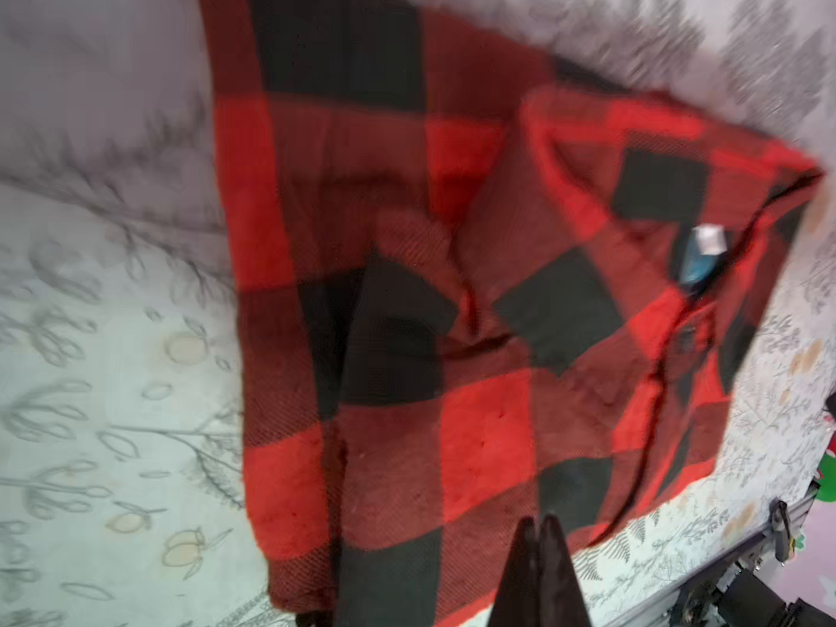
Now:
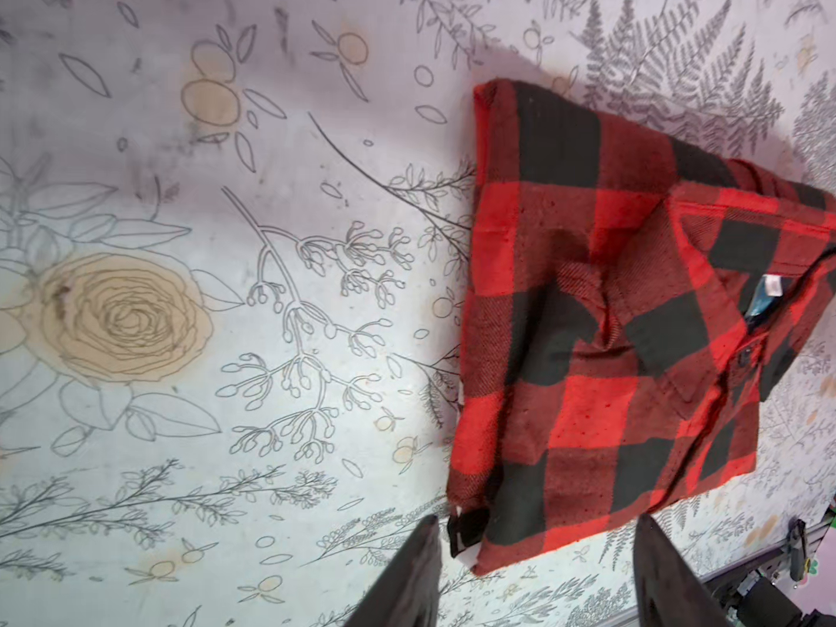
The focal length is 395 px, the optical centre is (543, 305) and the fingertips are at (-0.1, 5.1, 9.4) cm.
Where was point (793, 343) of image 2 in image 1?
[749, 317]
